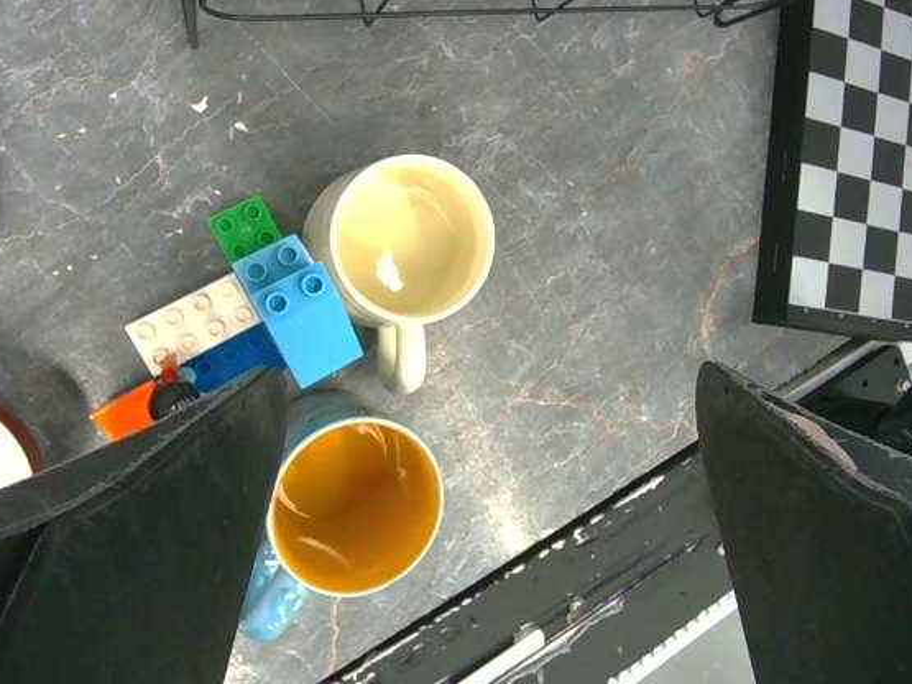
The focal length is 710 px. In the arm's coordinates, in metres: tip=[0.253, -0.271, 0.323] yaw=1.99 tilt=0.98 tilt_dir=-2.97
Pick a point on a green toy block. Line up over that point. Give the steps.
Green toy block: pixel (242, 224)
Spot straight below the gripper: (349, 354)
Offset right in the picture ~ -0.045 m
Offset up in the picture ~ 0.069 m
Picture right, in the arm's axes = (cos(yaw), sin(yaw)) = (cos(1.99), sin(1.99)) = (-0.407, 0.913)
Picture up, in the arm's axes = (-sin(yaw), cos(yaw)) = (-0.913, -0.407)
Move = offset right * picture right + offset up * picture up = -0.045 * (-0.407, 0.913) + 0.069 * (-0.913, -0.407) = (-0.045, -0.069) m
New position = tip + move = (0.253, -0.271) + (-0.045, -0.069) = (0.208, -0.340) m
Distance to move = sqrt((-0.045)**2 + (-0.069)**2) = 0.082 m
Lined up before the move (within 0.02 m)? 0.082 >= 0.02, so no
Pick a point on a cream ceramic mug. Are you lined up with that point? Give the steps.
Cream ceramic mug: pixel (401, 231)
Spot straight below the gripper: (349, 354)
Offset right in the picture ~ 0.053 m
Offset up in the picture ~ 0.074 m
Picture right, in the arm's axes = (cos(yaw), sin(yaw)) = (cos(1.99), sin(1.99)) = (-0.407, 0.913)
Picture up, in the arm's axes = (-sin(yaw), cos(yaw)) = (-0.913, -0.407)
Move = offset right * picture right + offset up * picture up = 0.053 * (-0.407, 0.913) + 0.074 * (-0.913, -0.407) = (-0.089, 0.018) m
New position = tip + move = (0.253, -0.271) + (-0.089, 0.018) = (0.164, -0.253) m
Distance to move = sqrt((-0.089)**2 + 0.018**2) = 0.091 m
Lined up (within 0.02 m)? 0.091 >= 0.02, so no
